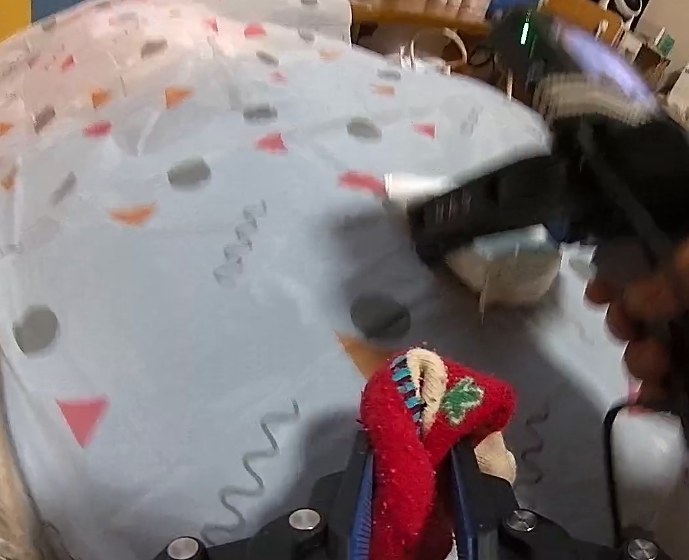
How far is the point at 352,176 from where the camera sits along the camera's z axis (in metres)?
0.290

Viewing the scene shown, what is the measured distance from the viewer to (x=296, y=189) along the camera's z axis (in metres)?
0.271

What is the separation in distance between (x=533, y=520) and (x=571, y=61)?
0.142m

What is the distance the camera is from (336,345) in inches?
7.52

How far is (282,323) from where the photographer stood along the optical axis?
0.196m

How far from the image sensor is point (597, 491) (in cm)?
14.7

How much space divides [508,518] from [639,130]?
0.110 meters

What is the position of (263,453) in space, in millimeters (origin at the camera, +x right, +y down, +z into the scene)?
(-35, 69, 151)

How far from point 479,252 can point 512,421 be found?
3.60 inches

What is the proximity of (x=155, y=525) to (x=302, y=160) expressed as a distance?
253 millimetres

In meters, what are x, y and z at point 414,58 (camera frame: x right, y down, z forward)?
(0.149, -0.557, 0.879)

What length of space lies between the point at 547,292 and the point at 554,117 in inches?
5.91

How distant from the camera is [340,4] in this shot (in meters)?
0.615

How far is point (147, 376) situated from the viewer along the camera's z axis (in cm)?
16.7

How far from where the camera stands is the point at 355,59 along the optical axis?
1.611 feet

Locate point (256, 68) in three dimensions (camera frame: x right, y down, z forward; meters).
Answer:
(-0.103, -0.232, 0.390)

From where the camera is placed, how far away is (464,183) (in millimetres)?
152

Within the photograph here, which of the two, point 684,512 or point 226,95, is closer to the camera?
point 684,512

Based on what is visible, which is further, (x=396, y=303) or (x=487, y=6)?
(x=487, y=6)

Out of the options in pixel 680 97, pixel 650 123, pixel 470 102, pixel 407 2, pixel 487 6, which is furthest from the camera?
pixel 680 97

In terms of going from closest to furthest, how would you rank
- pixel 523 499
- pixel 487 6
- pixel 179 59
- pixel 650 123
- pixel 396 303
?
pixel 650 123 < pixel 523 499 < pixel 396 303 < pixel 179 59 < pixel 487 6

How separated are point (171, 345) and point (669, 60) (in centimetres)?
297.4

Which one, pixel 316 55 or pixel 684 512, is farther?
pixel 316 55
